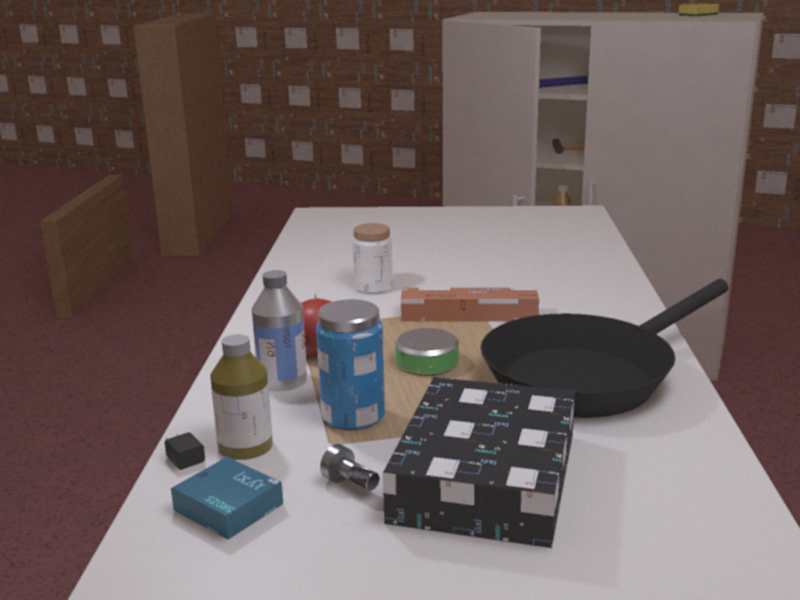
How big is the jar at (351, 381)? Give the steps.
True size ~ 14.9 cm
Endpoints: (348, 299), (353, 429)
Size in pixels = sqrt((353 - 348)**2 + (429 - 299)**2) = 130 px
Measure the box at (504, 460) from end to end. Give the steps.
True size ~ 16.6 cm
Endpoints: (397, 445), (566, 470)
Size in pixels = sqrt((566 - 397)**2 + (470 - 445)**2) = 171 px
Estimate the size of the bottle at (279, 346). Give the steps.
True size ~ 15.4 cm
Endpoints: (274, 270), (282, 390)
Size in pixels = sqrt((282 - 274)**2 + (390 - 270)**2) = 120 px
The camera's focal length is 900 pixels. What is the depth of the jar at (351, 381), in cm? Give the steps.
Distance = focal length * true size / size in pixels = 900 * 14.9 / 130 = 103.2 cm
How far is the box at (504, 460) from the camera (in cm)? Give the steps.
Distance = focal length * true size / size in pixels = 900 * 16.6 / 171 = 87.4 cm
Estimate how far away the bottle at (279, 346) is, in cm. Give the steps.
Distance = focal length * true size / size in pixels = 900 * 15.4 / 120 = 115.5 cm
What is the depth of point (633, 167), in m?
2.514
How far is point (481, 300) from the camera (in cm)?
132.4
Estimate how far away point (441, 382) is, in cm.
102.1
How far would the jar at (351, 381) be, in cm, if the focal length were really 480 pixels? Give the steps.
Distance = focal length * true size / size in pixels = 480 * 14.9 / 130 = 55.0 cm
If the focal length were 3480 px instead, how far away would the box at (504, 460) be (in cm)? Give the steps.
Distance = focal length * true size / size in pixels = 3480 * 16.6 / 171 = 337.8 cm
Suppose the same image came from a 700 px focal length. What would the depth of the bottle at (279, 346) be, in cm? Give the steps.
Distance = focal length * true size / size in pixels = 700 * 15.4 / 120 = 89.8 cm
